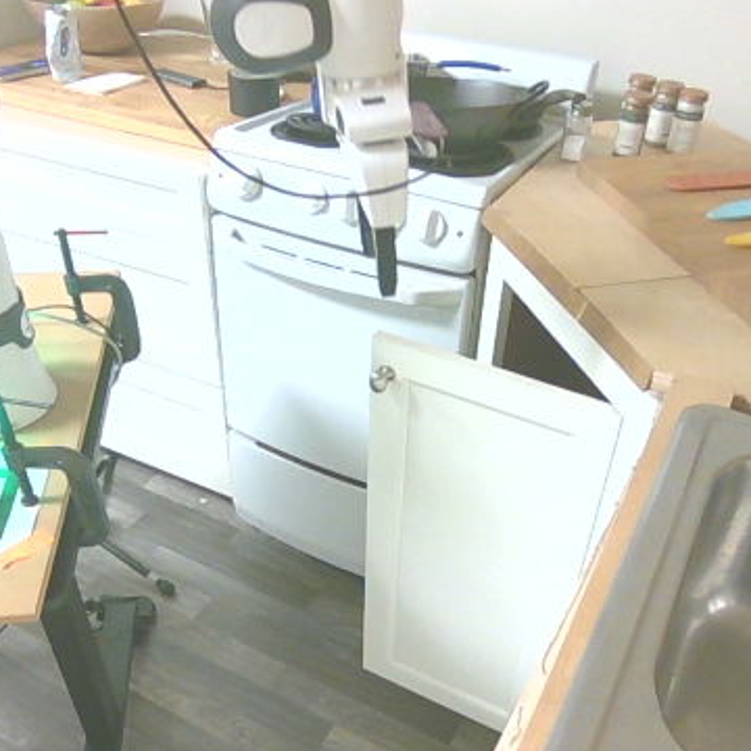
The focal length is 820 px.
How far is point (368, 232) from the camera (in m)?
0.944
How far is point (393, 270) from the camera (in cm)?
87.7
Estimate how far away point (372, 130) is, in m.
0.749
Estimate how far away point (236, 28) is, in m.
0.720
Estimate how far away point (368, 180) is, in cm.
76.6
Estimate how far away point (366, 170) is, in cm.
76.2
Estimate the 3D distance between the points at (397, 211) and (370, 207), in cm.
2.7
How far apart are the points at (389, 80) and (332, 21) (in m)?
0.073
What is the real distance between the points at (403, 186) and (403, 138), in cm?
4.4
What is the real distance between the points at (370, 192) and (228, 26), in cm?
18.7
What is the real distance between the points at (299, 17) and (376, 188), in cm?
15.8
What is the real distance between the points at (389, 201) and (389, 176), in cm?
2.3
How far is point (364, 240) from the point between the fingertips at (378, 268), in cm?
4.4
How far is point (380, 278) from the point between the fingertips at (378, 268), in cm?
5.2
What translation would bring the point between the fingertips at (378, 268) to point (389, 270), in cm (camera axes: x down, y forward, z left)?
1.3, -5.4, -1.2
